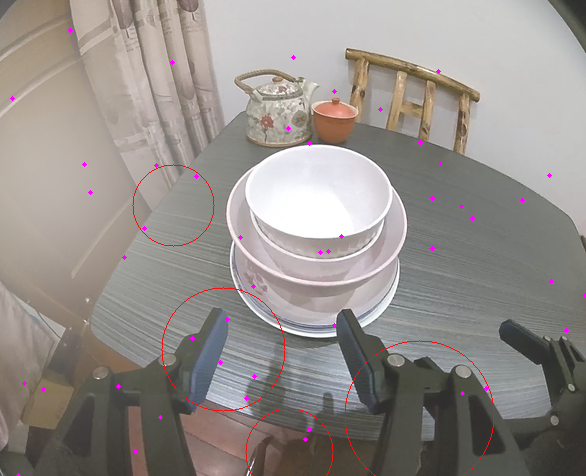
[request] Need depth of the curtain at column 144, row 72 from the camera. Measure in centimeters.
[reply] 47 cm
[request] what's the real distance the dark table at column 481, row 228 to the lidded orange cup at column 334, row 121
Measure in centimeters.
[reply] 32 cm
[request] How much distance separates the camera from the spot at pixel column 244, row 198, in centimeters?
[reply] 21 cm
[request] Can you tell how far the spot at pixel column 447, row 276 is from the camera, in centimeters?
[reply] 27 cm
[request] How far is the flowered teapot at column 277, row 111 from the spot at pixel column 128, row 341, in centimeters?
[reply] 41 cm
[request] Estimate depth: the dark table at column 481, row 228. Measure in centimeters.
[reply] 32 cm
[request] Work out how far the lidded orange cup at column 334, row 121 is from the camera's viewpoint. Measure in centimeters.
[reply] 39 cm
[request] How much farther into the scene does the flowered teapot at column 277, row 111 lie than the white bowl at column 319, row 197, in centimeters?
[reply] 15 cm
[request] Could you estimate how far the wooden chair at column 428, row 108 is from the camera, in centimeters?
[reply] 52 cm
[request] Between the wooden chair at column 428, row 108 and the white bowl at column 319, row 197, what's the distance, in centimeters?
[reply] 56 cm
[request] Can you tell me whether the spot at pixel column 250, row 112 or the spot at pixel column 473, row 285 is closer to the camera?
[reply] The spot at pixel column 473, row 285
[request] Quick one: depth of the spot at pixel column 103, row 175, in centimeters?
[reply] 62 cm
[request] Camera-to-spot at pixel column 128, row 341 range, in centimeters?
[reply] 21 cm
